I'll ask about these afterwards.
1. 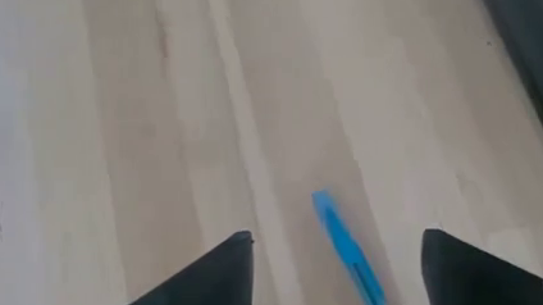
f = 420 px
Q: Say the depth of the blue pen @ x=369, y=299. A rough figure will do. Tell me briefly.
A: I'd estimate 0.21 m.
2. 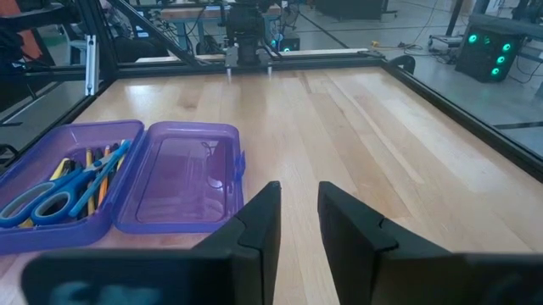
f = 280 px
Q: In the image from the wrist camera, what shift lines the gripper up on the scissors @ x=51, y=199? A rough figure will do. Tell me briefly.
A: It needs 0.25 m to the left and 0.10 m down.
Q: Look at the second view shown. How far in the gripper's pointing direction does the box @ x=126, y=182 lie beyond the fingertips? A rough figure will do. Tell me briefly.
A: That'd be 0.20 m.
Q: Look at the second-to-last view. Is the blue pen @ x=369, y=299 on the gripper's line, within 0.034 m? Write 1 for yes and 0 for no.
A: 0
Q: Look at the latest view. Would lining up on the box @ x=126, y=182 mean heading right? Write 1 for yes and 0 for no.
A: 0
